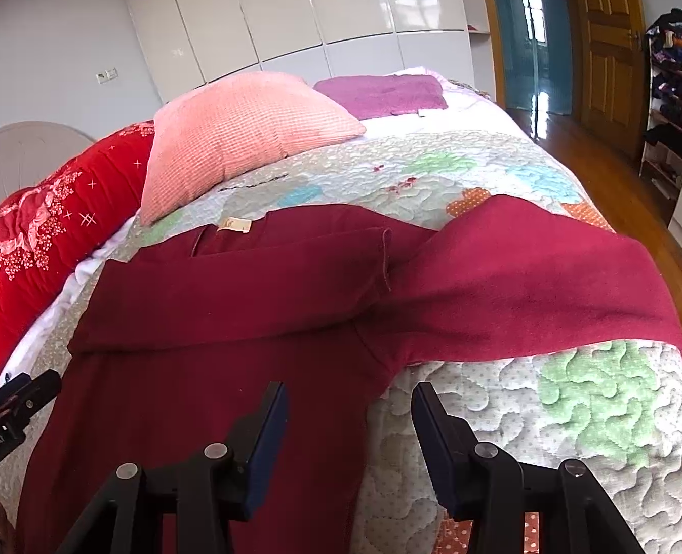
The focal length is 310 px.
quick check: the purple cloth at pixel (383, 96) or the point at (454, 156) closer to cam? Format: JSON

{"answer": "point at (454, 156)"}

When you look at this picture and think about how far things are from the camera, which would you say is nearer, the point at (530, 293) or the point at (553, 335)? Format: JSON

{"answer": "point at (553, 335)"}

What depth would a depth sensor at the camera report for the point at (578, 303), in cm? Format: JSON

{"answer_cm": 16.3}

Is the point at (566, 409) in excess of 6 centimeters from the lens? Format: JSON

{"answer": true}

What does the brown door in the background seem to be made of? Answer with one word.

Wood

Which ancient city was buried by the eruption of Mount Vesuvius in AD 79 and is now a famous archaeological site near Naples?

The city was Pompeii.

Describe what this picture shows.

Black robot grippers are in front of a bed where a dark red long-sleeved top lies on a patterned quilt with one sleeve folded across it, with pillows and a folded purple item behind.

